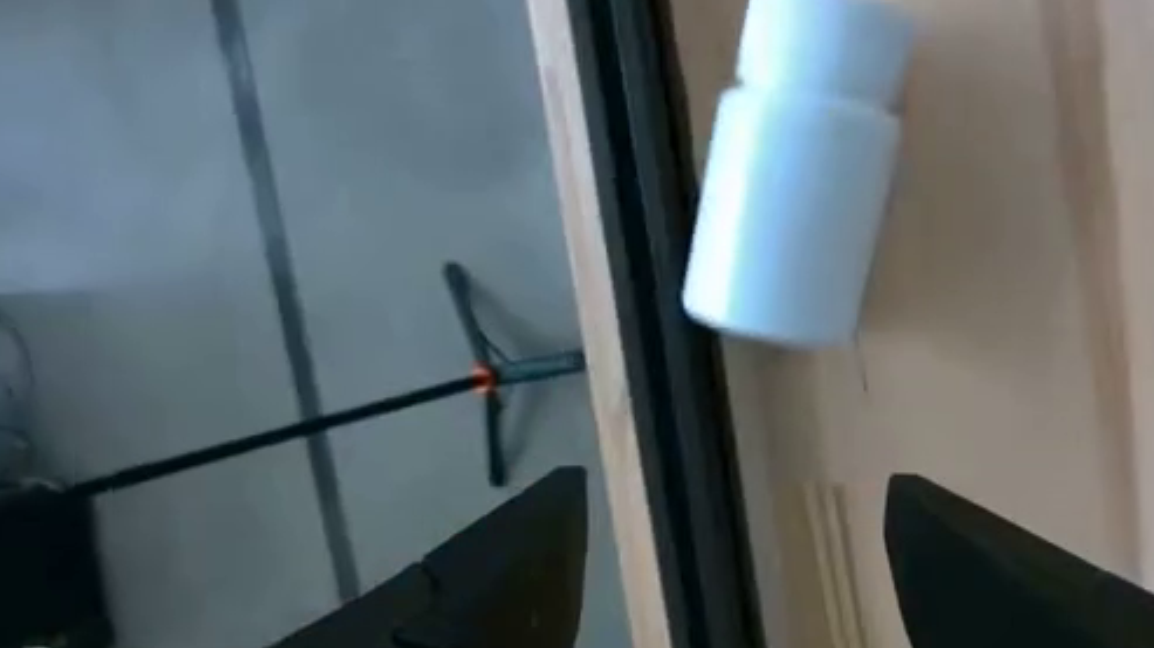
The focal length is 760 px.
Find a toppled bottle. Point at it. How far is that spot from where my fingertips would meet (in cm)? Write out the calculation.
Where the fingertips would meet: at (749, 513), depth ≈ 11.0 cm
Toppled bottle: at (797, 164), depth ≈ 15.3 cm
Ahead = object depth − fingertip depth = 15.3 − 11.0 = 4.3 cm
Right of the fingertips ≈ 1.4 cm
Down from the fingertips ≈ -6.3 cm
Distance = √(ahead² + right² + down²) = √(4.3² + 1.4² + (-6.3)²) = 7.8 cm
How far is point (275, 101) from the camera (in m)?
1.46
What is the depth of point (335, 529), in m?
1.63
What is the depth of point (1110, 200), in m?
0.16
